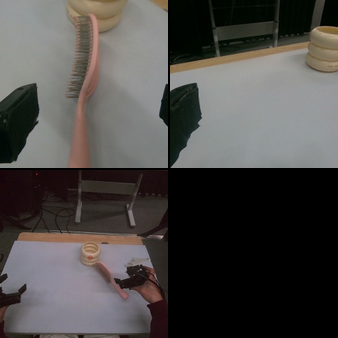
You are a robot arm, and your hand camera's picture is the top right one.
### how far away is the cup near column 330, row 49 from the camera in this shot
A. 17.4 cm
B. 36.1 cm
B

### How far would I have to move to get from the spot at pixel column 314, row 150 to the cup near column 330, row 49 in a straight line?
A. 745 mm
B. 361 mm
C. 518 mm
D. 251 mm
D

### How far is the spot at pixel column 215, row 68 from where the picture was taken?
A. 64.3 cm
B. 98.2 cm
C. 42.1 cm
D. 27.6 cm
C

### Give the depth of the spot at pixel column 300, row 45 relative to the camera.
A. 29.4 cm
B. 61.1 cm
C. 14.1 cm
B

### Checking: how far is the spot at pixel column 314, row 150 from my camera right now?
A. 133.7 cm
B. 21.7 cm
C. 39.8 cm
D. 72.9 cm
B

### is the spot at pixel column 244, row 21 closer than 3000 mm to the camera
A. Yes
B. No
A

